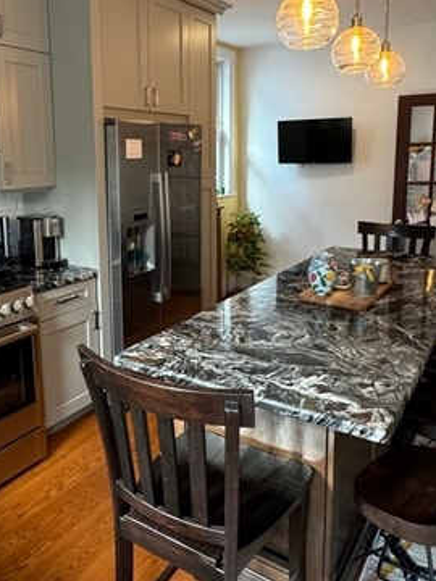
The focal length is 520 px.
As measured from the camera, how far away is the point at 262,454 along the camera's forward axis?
176 cm

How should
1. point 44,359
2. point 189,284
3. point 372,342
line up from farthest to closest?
point 189,284 > point 44,359 > point 372,342

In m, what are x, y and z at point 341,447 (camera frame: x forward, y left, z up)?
(1.71, -0.38, -0.48)

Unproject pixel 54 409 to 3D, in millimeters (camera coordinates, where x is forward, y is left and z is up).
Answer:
(2861, 895, -626)

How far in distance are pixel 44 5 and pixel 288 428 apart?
254 cm

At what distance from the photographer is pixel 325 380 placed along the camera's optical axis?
1.57 m

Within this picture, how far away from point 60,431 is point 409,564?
6.04 ft

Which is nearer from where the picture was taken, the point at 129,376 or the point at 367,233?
the point at 129,376

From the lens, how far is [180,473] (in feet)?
5.29

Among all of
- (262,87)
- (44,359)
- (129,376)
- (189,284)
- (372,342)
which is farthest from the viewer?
(262,87)

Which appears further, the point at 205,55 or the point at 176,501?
the point at 205,55

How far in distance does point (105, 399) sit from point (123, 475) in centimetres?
25

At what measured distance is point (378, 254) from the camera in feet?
11.3

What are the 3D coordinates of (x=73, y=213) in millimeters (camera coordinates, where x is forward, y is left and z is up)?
(2948, 845, 456)

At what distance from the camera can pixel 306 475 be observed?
5.44ft

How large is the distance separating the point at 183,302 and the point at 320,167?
104 inches

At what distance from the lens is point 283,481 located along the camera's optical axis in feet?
5.34

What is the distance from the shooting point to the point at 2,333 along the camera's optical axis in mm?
2348

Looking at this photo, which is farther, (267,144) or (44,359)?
(267,144)

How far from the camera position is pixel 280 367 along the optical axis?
165 cm

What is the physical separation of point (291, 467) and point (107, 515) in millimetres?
1083

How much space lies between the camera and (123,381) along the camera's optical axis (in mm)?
1211

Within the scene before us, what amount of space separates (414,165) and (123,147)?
2.95 m
